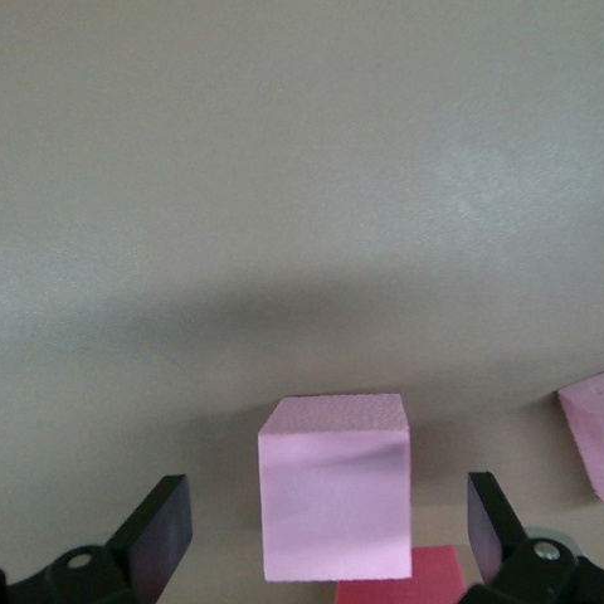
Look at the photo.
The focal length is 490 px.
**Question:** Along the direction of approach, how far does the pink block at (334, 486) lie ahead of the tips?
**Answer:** 2.6 centimetres

